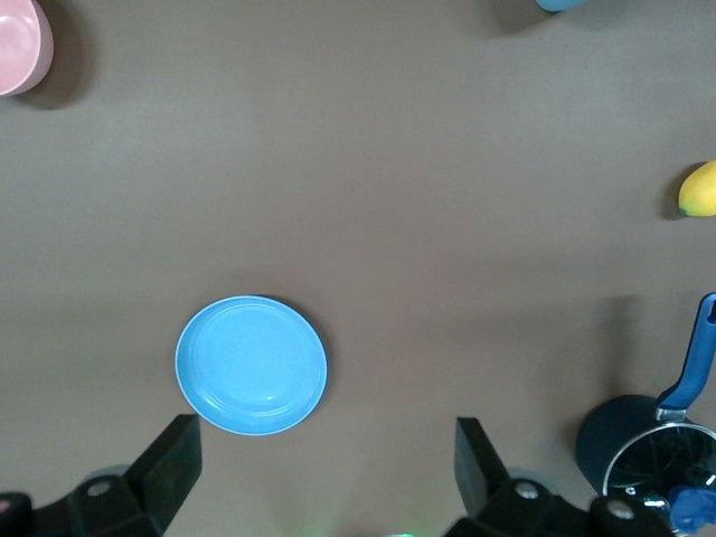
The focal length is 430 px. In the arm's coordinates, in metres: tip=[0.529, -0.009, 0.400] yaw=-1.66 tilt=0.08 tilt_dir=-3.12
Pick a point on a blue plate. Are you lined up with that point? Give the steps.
Blue plate: pixel (250, 364)
Going straight down, the gripper lands at: (346, 256)
Offset right in the image: about -0.133 m
Offset up in the image: about -0.145 m
Image right, in the arm's axes = (cos(yaw), sin(yaw)) = (cos(-1.66), sin(-1.66)) = (-0.089, -0.996)
Image up, in the arm's axes = (-sin(yaw), cos(yaw)) = (0.996, -0.089)
Move = offset right * image right + offset up * image up = -0.133 * (-0.089, -0.996) + (-0.145) * (0.996, -0.089) = (-0.133, 0.145) m
New position = tip + move = (0.529, -0.009) + (-0.133, 0.145) = (0.396, 0.136) m
Length of the move = sqrt((-0.133)^2 + 0.145^2) = 0.197 m
Lined up (within 0.02 m)? 0.197 >= 0.02, so no
